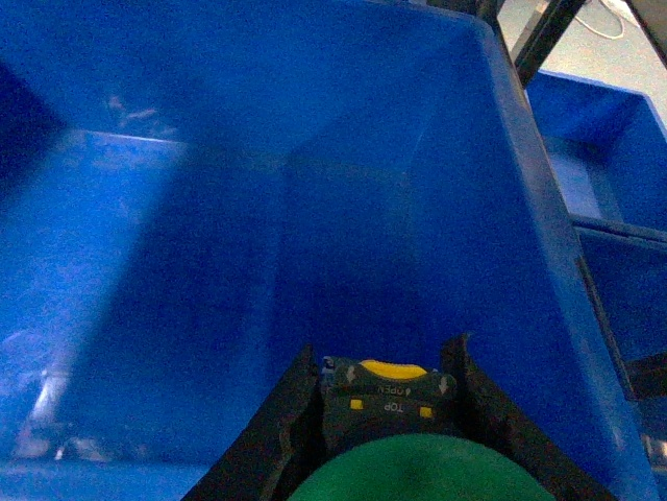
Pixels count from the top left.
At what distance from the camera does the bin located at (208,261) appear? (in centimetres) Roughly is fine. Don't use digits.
thirty-six centimetres
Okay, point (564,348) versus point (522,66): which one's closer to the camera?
point (564,348)
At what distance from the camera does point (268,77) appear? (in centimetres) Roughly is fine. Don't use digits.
thirty-seven centimetres
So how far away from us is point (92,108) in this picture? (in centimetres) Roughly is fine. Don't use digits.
forty centimetres
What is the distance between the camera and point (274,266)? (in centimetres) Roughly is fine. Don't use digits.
thirty-six centimetres
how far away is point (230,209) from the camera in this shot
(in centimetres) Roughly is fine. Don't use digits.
thirty-nine centimetres
